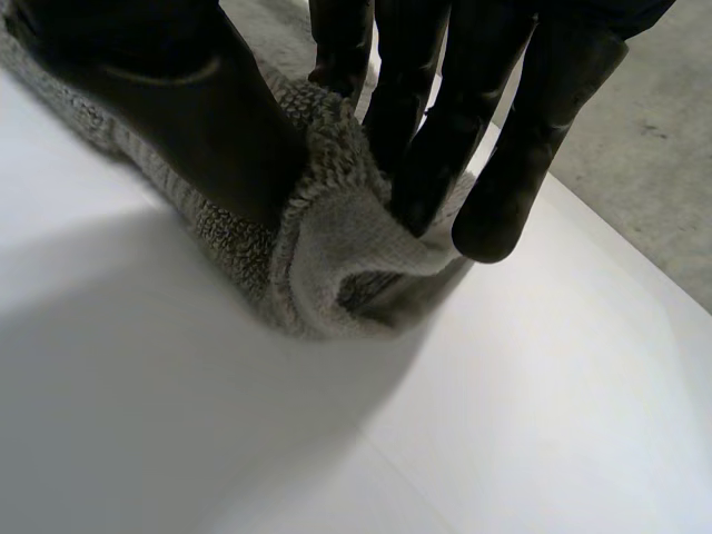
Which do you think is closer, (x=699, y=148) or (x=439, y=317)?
(x=439, y=317)

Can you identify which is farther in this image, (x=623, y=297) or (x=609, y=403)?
(x=623, y=297)

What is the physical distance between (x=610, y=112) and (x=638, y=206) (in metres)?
0.120

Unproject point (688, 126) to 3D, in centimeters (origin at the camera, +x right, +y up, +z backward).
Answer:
(38.0, 15.5, -49.1)

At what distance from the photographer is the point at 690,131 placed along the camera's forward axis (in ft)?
1.612

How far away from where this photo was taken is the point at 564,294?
0.363 meters

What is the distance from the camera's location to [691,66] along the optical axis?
1.552ft

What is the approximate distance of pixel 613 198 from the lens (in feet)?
1.798

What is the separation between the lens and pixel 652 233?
1.772 feet

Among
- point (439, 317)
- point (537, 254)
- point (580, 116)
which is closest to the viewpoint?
point (439, 317)

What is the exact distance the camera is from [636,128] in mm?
514

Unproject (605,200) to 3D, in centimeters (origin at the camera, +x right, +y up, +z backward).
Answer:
(32.2, 8.0, -55.3)

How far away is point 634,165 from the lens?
527 millimetres

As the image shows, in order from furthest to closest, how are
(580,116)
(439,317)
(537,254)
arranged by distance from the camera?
1. (580,116)
2. (537,254)
3. (439,317)

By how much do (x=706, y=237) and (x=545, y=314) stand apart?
0.341 metres

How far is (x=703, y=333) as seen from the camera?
47.6 centimetres

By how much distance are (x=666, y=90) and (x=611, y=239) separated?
176 mm

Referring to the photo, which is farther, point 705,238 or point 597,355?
point 705,238

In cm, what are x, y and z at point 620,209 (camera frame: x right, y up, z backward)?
(33.8, 6.8, -54.9)

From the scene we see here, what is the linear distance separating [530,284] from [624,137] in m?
0.310

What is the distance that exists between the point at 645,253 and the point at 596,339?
281 mm

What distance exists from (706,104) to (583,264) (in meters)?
0.247

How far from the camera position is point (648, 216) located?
1.760ft
